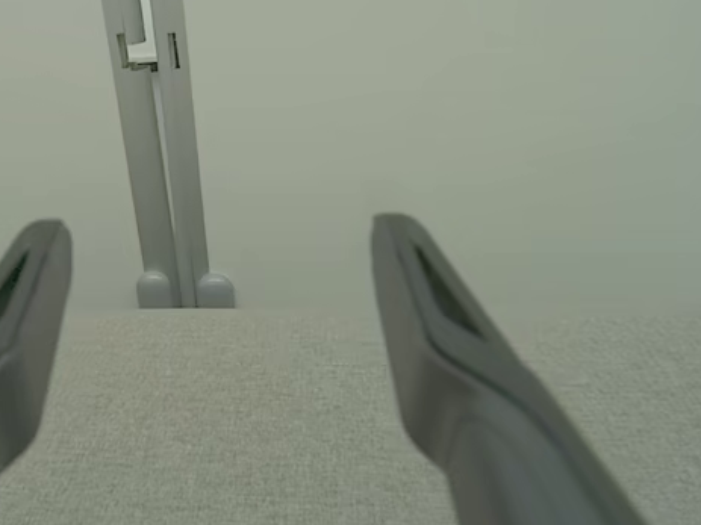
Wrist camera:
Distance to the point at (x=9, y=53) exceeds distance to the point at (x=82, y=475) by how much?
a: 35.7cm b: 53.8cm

a

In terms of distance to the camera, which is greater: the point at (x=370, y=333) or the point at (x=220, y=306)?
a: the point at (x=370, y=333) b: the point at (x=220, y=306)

b

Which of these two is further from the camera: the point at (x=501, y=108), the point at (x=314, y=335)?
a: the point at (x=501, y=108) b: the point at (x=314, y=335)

a

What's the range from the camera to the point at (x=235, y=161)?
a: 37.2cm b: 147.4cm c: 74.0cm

c

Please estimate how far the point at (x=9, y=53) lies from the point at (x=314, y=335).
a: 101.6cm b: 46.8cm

b

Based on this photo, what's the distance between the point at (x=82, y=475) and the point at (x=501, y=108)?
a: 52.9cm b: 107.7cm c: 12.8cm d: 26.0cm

a

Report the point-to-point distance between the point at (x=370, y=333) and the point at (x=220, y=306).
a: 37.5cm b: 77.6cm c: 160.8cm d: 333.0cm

a

